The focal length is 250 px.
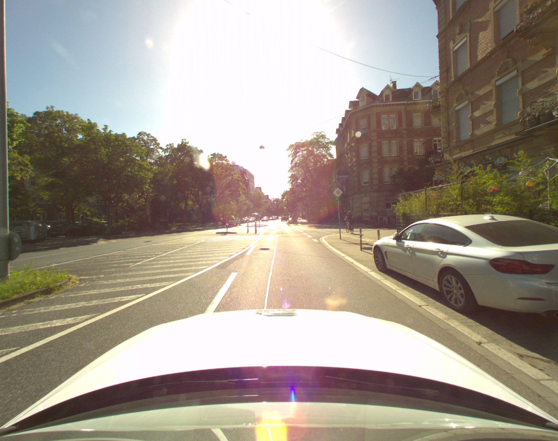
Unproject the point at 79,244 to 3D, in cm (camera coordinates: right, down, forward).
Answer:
(-1450, 167, 1775)

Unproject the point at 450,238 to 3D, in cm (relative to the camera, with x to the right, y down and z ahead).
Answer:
(288, 29, 430)

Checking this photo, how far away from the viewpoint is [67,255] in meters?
11.1

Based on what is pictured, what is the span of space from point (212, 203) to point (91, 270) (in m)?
56.3

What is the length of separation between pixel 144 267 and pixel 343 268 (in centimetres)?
588

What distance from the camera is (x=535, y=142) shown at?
10.1 meters

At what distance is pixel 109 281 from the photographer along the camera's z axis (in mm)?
5791

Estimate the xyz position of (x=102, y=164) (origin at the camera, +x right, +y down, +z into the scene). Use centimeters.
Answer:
(-1725, -542, 2377)

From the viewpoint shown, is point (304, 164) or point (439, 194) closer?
point (439, 194)

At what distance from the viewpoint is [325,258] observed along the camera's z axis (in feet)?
28.9

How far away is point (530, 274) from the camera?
125 inches

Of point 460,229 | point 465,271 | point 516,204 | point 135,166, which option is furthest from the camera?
point 135,166

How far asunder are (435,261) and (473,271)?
779 millimetres

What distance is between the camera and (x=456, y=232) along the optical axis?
4216 mm

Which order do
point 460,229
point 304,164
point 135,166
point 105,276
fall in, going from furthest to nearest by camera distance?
point 304,164 > point 135,166 > point 105,276 > point 460,229

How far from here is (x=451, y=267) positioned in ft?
13.6

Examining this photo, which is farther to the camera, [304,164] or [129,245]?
[304,164]

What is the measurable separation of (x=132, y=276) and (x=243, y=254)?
4.28 metres

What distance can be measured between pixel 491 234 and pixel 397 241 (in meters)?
2.16

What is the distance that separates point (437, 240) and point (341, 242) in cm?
857

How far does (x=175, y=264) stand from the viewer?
7.91m

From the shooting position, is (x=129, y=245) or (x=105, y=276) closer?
(x=105, y=276)

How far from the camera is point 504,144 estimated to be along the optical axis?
38.3 feet
